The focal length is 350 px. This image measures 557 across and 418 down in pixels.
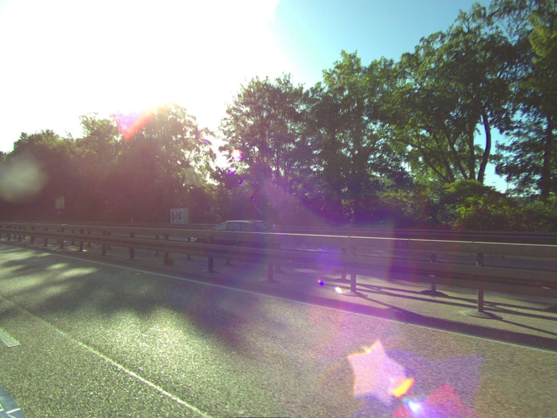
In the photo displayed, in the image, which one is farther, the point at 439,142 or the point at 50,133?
the point at 50,133

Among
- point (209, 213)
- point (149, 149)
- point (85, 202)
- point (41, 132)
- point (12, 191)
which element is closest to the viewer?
point (149, 149)

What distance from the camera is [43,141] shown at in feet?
173

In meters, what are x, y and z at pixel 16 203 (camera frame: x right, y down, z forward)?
(-47.87, -0.96, 61.07)

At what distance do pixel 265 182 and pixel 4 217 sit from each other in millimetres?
67893

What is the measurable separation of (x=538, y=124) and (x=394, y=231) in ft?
30.8

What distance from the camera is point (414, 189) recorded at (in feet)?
75.9

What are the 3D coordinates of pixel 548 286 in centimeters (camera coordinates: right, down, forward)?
(336, 94, 451)

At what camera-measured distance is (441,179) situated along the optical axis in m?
28.3

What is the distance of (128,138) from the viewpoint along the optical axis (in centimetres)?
3354

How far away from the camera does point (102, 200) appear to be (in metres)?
50.7

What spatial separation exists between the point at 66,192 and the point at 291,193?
37.1m

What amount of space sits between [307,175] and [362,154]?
8.11 metres

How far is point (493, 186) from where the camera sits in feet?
65.5

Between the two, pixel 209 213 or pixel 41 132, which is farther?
pixel 41 132

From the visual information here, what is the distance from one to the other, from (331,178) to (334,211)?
4.25 m

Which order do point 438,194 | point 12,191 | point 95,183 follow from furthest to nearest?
point 12,191 > point 95,183 > point 438,194

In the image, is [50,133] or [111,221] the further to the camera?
[50,133]

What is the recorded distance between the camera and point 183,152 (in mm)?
34621

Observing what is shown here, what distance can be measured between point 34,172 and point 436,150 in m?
51.8

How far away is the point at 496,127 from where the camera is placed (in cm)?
2021

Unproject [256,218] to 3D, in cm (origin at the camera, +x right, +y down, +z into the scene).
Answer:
(-193, 78, 2942)

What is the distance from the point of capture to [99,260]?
11040 millimetres
